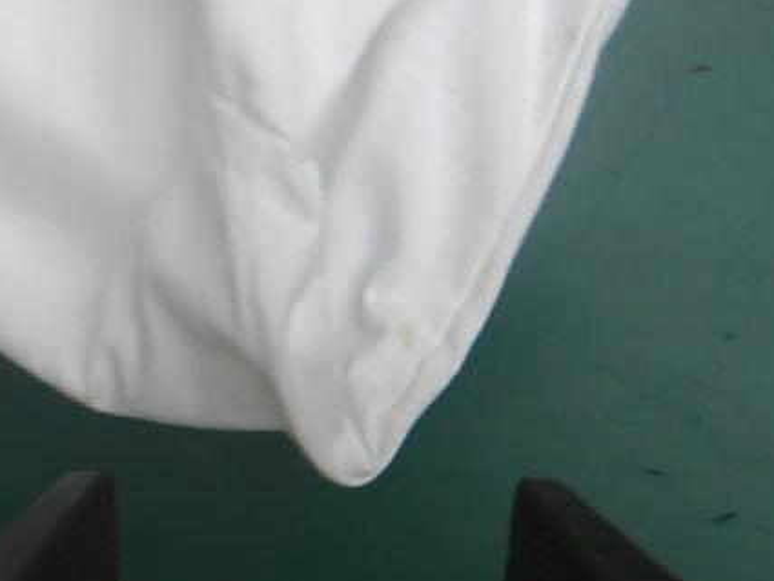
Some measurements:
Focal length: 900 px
The approach depth from the fingertips to the fabric @ 15,141 is about 9cm.
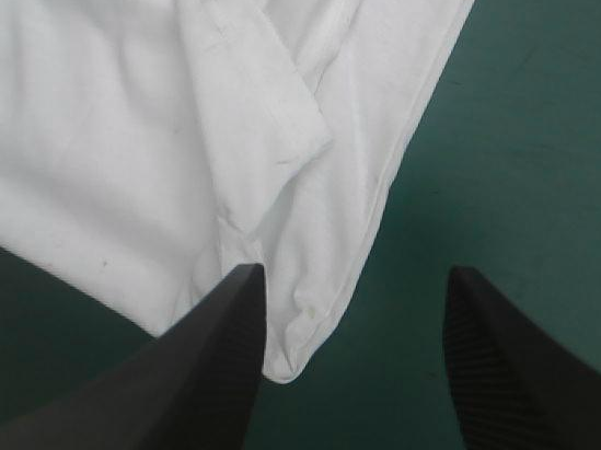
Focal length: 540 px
The approach depth from the fingertips to the fabric @ 215,88 is about 16cm.
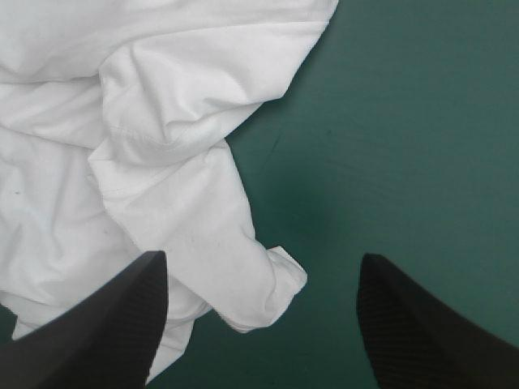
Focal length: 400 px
The approach depth from the fingertips to the fabric @ 125,93 is about 15cm.
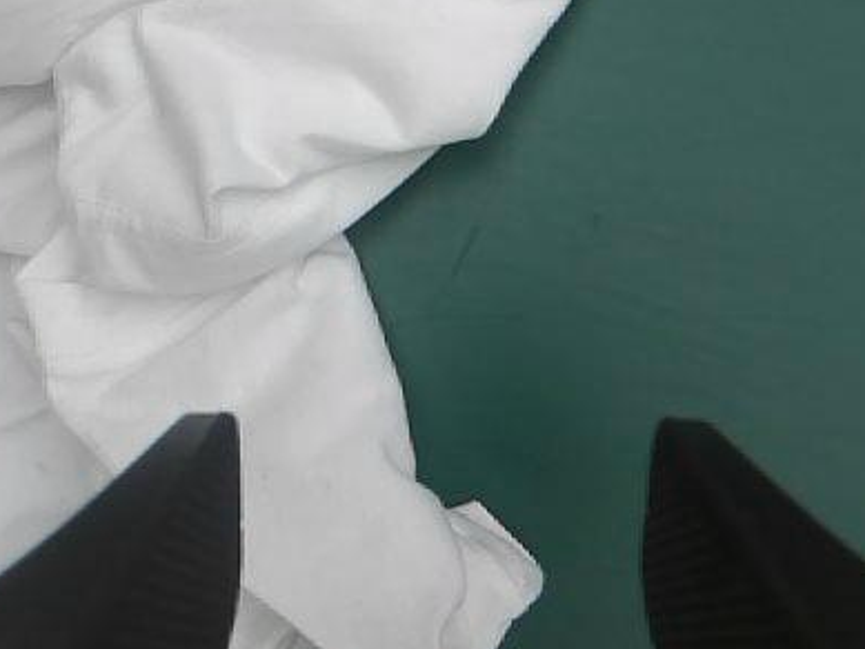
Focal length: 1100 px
The approach depth from the fingertips to the fabric @ 85,47 is about 19cm.
